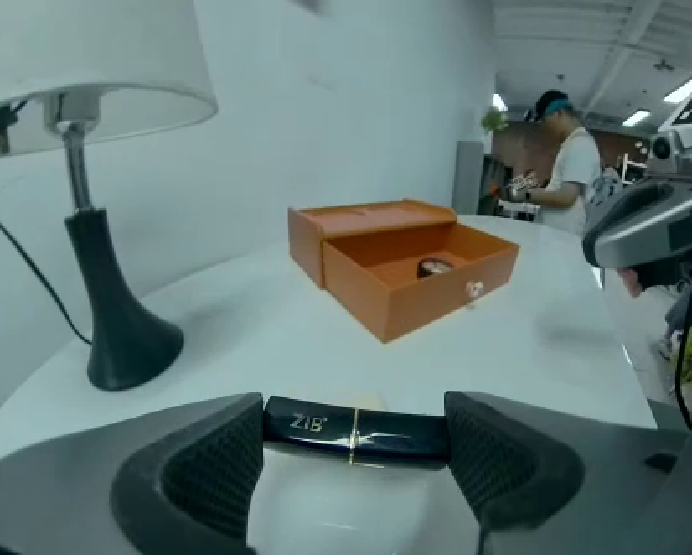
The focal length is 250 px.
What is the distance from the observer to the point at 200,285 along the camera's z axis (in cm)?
32.7

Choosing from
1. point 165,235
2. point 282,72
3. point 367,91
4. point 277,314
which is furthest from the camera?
point 367,91

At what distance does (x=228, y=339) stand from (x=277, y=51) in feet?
1.550

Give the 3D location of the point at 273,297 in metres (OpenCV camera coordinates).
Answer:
(-0.088, 0.025, 0.301)

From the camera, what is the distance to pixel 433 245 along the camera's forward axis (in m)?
0.405

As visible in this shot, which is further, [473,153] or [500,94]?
[500,94]

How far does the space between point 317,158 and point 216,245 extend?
0.274m

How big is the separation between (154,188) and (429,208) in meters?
0.436

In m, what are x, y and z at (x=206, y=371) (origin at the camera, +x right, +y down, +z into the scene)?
(-0.118, 0.080, 0.192)

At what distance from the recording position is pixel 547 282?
0.329 meters

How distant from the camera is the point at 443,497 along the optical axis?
10.8 centimetres

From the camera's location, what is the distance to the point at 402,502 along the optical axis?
108 millimetres

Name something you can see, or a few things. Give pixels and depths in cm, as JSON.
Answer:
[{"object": "box", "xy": [401, 267], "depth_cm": 36.2}]

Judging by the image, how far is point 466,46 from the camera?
3.095ft

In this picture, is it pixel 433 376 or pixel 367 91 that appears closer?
pixel 433 376

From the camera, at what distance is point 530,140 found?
3.862m

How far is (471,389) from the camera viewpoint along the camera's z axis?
173 millimetres

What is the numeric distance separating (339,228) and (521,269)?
316 mm
